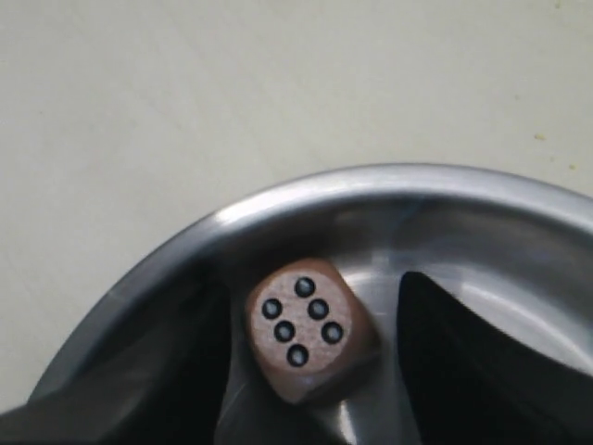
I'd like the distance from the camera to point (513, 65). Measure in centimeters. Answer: 15.6
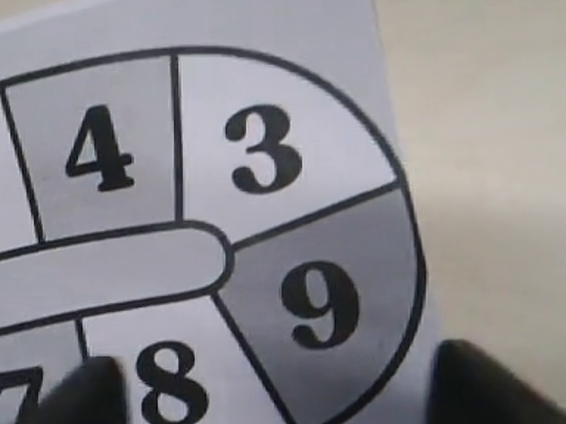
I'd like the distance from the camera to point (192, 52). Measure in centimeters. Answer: 18.7
